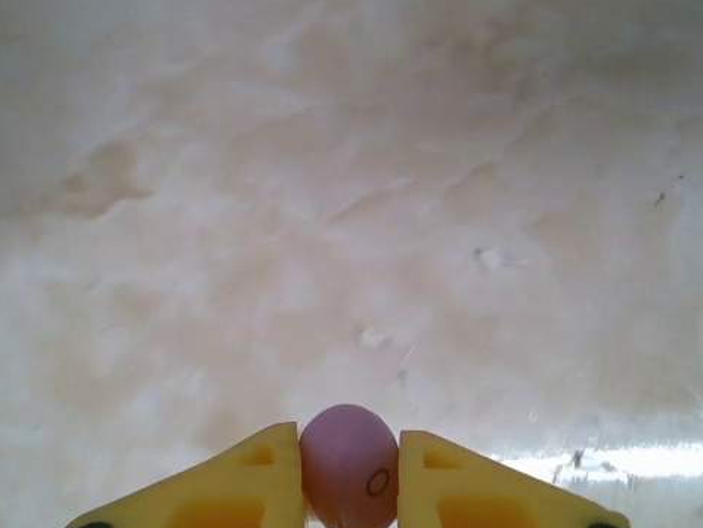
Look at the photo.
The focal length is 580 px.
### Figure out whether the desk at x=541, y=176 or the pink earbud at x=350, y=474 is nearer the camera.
the pink earbud

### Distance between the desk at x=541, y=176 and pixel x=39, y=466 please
10 inches

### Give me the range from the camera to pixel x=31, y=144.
10 inches

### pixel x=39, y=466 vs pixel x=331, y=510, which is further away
pixel x=39, y=466

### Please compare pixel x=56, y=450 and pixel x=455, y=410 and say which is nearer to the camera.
pixel x=455, y=410

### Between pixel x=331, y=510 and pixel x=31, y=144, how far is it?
9 inches

